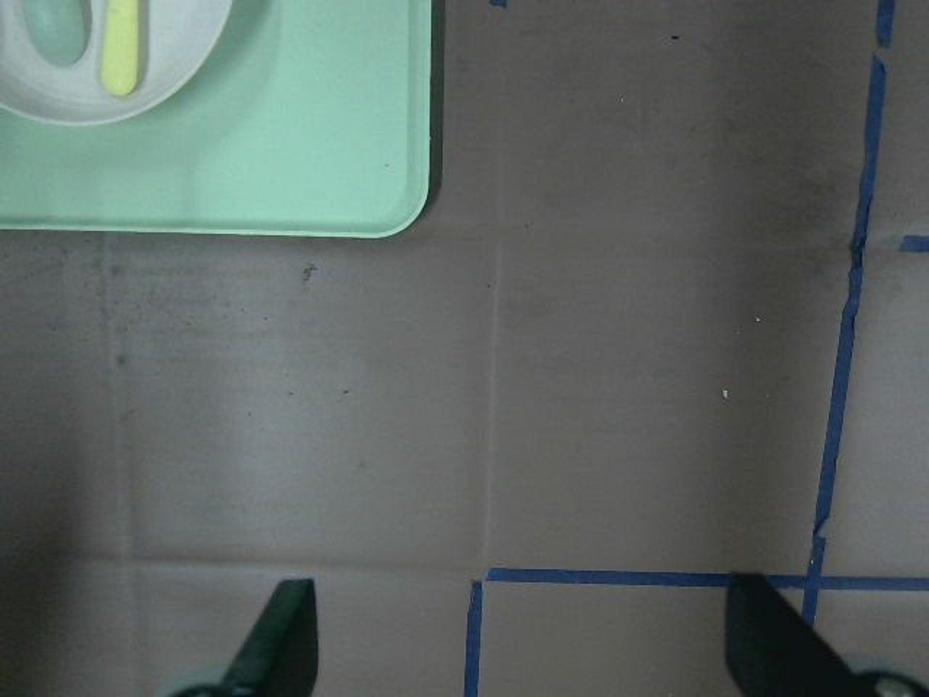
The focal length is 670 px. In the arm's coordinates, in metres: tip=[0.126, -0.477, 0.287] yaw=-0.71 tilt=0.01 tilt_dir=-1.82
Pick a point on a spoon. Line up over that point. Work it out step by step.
Spoon: at (55, 22)
Where the gripper would land: (487, 388)
Error right in the picture: about -0.254 m
Error up in the picture: about 0.233 m
Picture right, in the arm's axes = (cos(yaw), sin(yaw)) = (cos(-0.71), sin(-0.71)) = (0.758, -0.652)
Picture up, in the arm's axes = (-sin(yaw), cos(yaw)) = (0.652, 0.758)
Move = error right * picture right + error up * picture up = -0.254 * (0.758, -0.652) + 0.233 * (0.652, 0.758) = (-0.041, 0.342) m
Target = tip + move = (0.126, -0.477) + (-0.041, 0.342) = (0.085, -0.135) m
Length of the move = sqrt((-0.041)^2 + 0.342^2) = 0.344 m
Already lined up (within 0.02 m)? 0.344 >= 0.02, so no
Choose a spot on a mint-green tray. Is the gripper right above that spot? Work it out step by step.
Mint-green tray: at (298, 131)
Where the gripper would land: (487, 388)
Error right in the picture: about -0.113 m
Error up in the picture: about 0.165 m
Picture right, in the arm's axes = (cos(yaw), sin(yaw)) = (cos(-0.71), sin(-0.71)) = (0.758, -0.652)
Picture up, in the arm's axes = (-sin(yaw), cos(yaw)) = (0.652, 0.758)
Move = error right * picture right + error up * picture up = -0.113 * (0.758, -0.652) + 0.165 * (0.652, 0.758) = (0.022, 0.199) m
Target = tip + move = (0.126, -0.477) + (0.022, 0.199) = (0.148, -0.278) m
Length of the move = sqrt(0.022^2 + 0.199^2) = 0.200 m
Lined up (within 0.02 m)? 0.200 >= 0.02, so no
